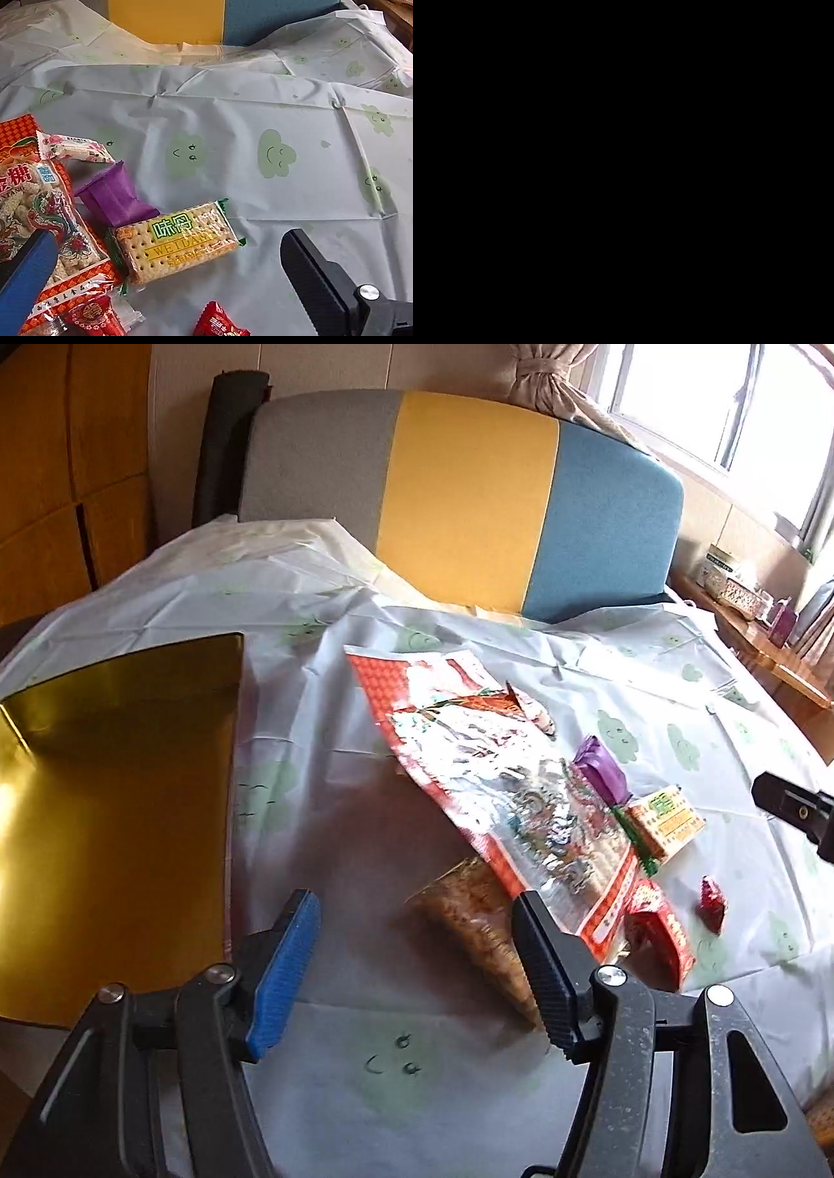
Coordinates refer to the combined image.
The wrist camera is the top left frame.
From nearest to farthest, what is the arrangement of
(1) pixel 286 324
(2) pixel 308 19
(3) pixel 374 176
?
(1) pixel 286 324
(3) pixel 374 176
(2) pixel 308 19

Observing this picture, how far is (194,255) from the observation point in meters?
0.217

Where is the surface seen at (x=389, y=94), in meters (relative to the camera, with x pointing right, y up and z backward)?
(0.313, 0.114, -0.407)

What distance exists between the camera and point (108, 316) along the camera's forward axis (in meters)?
0.174

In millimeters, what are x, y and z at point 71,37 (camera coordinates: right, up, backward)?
(-330, 323, -608)

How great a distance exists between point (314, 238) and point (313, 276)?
183 millimetres

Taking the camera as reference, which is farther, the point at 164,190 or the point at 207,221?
the point at 164,190

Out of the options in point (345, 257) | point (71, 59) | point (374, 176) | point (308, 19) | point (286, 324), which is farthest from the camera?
point (308, 19)

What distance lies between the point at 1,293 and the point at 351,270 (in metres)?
0.261

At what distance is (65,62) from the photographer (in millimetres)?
441

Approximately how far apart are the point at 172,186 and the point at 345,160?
0.200 metres

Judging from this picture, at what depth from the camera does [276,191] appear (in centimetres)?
28.3

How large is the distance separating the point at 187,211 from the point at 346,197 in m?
0.170

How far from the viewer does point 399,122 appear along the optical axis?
36.3 cm

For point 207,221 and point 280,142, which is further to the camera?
point 280,142

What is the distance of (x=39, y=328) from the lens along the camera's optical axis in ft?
0.507

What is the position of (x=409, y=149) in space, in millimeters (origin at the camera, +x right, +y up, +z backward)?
(282, 20, -329)

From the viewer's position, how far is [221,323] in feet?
0.609

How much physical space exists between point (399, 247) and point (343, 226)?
0.071 metres

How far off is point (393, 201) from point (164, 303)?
0.259 m

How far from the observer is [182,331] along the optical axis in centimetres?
19.4

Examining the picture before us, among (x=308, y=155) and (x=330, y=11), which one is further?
(x=330, y=11)

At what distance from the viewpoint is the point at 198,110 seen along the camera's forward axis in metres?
0.350
